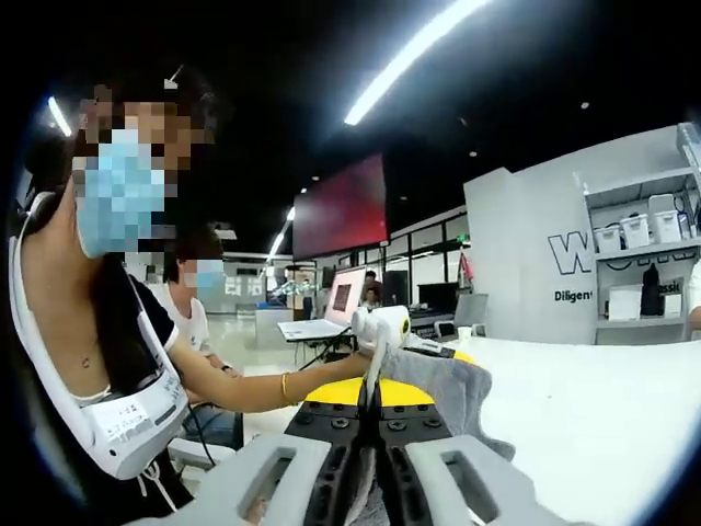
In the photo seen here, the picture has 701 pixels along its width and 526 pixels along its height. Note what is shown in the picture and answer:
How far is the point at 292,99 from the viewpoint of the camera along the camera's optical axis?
169.8 centimetres

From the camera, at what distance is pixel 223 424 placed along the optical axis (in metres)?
0.512

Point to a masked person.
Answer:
[110,329]

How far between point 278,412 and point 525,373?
70.3 cm

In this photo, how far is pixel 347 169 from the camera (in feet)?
2.938

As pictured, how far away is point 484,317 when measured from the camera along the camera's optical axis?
2.393m

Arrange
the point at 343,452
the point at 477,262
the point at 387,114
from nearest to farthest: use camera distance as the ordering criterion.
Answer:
the point at 343,452 < the point at 387,114 < the point at 477,262

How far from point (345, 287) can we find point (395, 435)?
0.930 meters

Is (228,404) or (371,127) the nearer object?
(228,404)

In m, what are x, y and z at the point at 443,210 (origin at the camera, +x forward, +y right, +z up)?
(4.184, 1.558, 1.221)

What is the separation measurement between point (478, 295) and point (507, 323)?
1.855 ft

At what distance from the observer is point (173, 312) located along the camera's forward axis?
53.8 cm

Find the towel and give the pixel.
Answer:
(438,389)

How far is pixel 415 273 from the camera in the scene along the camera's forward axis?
4.927 meters

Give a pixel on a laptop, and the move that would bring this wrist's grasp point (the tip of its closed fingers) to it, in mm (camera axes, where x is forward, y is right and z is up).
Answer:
[345,298], offset (823, -83, -48)

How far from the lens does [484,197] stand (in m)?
2.721

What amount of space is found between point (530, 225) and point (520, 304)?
986mm

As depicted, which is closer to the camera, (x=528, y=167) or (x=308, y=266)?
(x=528, y=167)

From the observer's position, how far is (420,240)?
4825mm

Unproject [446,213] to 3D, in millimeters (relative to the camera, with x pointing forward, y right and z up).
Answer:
(4127, 1603, 1164)
